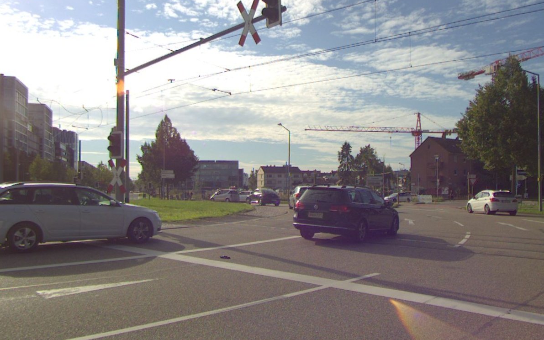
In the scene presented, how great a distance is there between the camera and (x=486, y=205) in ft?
97.5

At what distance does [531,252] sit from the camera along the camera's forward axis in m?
10.5

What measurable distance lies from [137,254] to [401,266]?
508cm

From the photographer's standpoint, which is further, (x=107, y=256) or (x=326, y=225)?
(x=326, y=225)

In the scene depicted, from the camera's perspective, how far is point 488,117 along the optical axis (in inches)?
1453

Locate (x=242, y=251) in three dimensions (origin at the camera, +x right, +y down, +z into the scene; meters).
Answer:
(-0.63, 1.67, 9.53)

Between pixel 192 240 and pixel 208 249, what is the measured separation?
5.23 feet

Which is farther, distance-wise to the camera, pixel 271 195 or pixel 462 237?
pixel 271 195

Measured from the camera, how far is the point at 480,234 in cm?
1391

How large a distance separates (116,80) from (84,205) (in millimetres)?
7687

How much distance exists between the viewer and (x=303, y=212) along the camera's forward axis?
37.5 ft

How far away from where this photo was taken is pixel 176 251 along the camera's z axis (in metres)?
9.41

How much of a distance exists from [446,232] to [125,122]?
27303mm

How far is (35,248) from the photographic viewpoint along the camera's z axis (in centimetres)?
951

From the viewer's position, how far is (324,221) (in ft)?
36.4

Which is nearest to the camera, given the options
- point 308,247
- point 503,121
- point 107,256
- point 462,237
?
point 107,256

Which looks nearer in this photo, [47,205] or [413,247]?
[47,205]

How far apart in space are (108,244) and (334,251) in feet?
17.1

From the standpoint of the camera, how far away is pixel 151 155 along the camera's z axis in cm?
7684

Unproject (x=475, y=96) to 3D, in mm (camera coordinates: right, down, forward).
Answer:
(16512, -5718, 37560)

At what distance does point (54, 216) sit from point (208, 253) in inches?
141

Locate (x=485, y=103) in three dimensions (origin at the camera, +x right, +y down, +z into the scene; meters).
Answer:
(17.79, -5.37, 38.57)

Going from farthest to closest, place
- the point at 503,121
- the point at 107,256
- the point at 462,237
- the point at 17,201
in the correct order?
the point at 503,121, the point at 462,237, the point at 17,201, the point at 107,256
